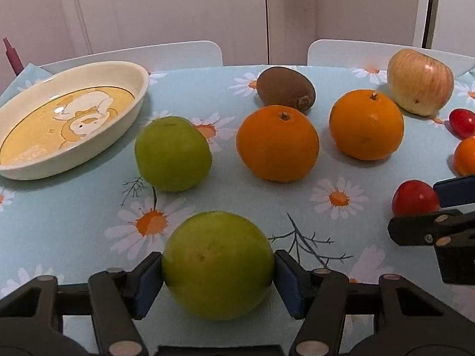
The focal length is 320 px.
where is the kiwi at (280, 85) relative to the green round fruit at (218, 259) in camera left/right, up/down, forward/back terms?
Right: 54 mm, up: 118 mm, forward: 145 mm
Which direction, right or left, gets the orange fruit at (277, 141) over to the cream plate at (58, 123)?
Left
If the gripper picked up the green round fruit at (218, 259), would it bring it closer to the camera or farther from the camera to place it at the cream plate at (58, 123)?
Farther
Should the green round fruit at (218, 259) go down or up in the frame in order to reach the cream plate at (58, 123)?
Up
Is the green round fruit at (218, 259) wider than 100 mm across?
No
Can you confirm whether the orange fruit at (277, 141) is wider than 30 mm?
Yes
